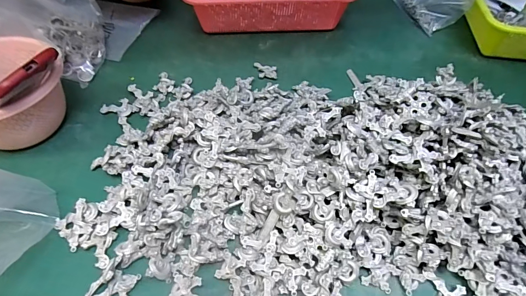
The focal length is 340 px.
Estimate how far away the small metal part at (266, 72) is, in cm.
53.9
